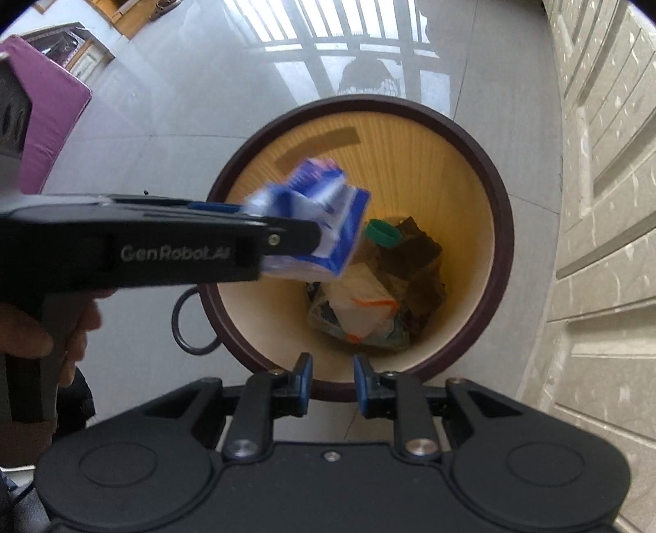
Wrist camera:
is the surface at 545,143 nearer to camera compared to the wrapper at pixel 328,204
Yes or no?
No

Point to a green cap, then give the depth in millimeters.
383,233, 386 mm

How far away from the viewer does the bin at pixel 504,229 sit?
189 mm

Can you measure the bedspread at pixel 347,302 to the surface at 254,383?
I can't tell, because I don't see any bedspread.

